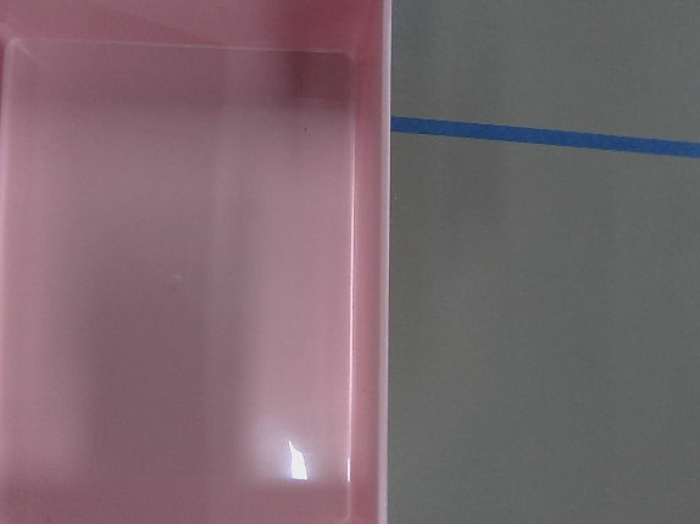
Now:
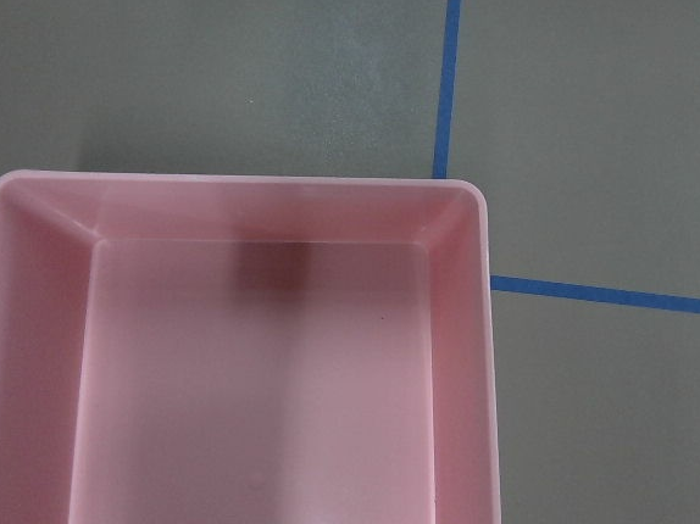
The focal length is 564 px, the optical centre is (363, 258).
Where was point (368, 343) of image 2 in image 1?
[295, 154]
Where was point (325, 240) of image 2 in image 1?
[250, 46]
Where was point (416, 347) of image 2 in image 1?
[343, 161]
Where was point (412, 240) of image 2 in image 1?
[342, 48]
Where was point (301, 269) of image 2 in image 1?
[226, 77]
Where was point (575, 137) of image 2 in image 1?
out of view
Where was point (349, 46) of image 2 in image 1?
out of view
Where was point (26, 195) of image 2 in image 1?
out of view
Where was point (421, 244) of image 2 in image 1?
[351, 53]
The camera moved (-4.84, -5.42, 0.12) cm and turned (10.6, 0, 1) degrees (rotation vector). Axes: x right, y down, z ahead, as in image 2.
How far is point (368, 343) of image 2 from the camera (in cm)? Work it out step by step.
In image 1: (295, 154)
Lens distortion: small
Corrected for the turn = (295, 154) rotated by (-10.6, 0, -1) degrees = (295, 261)
Parallax in y = 261 - 343 = -82 px
Pixels from centre = 261 - 258 = 3 px
Depth = (focal length * move down - pixels from centre * move ahead) / parallax = (564 * (-5.42) - 3 * 0.12) / (-82) = (-3056.88 - 0.36) / (-82) = -3057.24 / (-82) = 37.3 cm
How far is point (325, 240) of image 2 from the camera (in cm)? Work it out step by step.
In image 1: (250, 46)
Lens distortion: small
Corrected for the turn = (250, 46) rotated by (-10.6, 0, -1) degrees = (253, 160)
Parallax in y = 160 - 240 = -80 px
Pixels from centre = 160 - 258 = -98 px
Depth = (focal length * move down - pixels from centre * move ahead) / parallax = (564 * (-5.42) - (-98) * 0.12) / (-80) = (-3056.88 - (-11.76)) / (-80) = -3045.12 / (-80) = 38.1 cm
